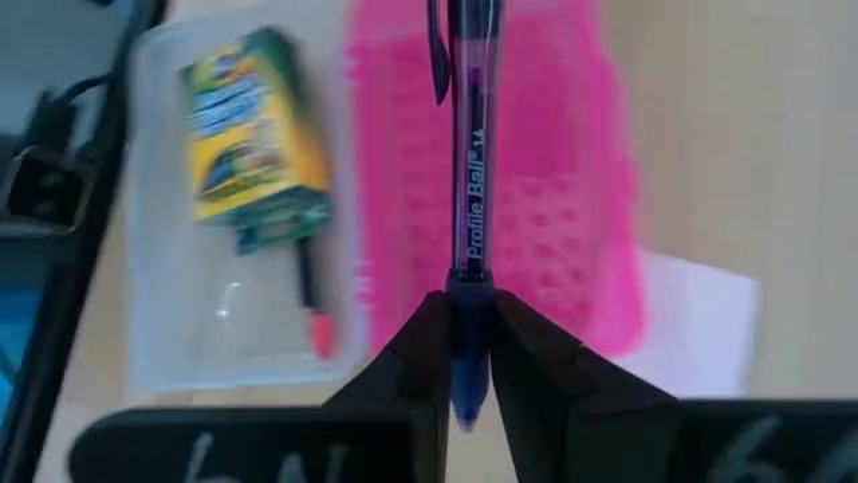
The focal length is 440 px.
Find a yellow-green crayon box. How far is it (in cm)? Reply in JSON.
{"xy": [258, 161], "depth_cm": 23.1}
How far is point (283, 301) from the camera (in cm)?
26.1
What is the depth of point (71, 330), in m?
0.283
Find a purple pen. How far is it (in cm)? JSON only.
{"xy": [477, 94], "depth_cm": 8.4}
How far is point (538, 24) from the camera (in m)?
0.263
